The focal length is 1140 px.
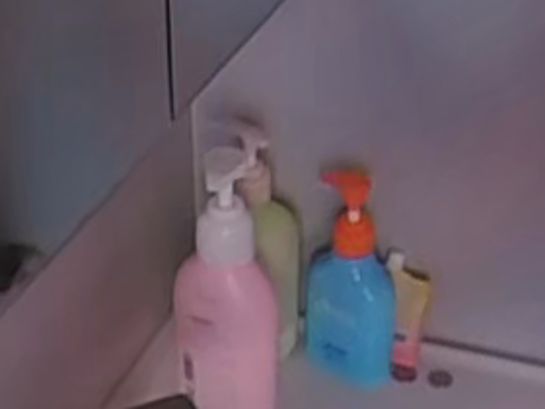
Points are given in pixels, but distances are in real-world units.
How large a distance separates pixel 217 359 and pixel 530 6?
0.326 m

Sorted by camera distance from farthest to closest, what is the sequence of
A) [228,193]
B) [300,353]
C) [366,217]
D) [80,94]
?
1. [80,94]
2. [300,353]
3. [366,217]
4. [228,193]

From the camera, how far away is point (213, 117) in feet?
2.726

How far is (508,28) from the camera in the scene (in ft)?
2.598

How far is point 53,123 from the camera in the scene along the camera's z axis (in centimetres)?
127.1

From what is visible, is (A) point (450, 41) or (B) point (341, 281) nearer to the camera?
(A) point (450, 41)

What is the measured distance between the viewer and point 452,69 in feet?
2.693

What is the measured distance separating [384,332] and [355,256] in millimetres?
65

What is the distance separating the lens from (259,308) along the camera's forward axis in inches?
31.21

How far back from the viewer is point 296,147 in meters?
0.864

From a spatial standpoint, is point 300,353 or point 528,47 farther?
point 300,353

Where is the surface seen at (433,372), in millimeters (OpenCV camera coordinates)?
(130, 137, 925)

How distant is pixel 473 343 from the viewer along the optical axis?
928 millimetres

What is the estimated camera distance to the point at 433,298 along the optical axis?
0.934 metres

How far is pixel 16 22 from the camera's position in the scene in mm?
1096

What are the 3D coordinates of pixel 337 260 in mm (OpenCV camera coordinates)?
(51, 43, 887)

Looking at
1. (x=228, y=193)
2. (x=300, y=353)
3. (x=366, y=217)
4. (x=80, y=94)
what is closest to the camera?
(x=228, y=193)

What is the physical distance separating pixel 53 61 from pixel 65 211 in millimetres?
290

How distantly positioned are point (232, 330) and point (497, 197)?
0.813ft

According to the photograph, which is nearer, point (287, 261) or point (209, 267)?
point (209, 267)

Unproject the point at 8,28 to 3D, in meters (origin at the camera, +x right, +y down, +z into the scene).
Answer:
(-0.254, -0.169, 1.097)

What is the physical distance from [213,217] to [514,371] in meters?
0.301

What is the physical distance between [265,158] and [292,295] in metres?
0.137
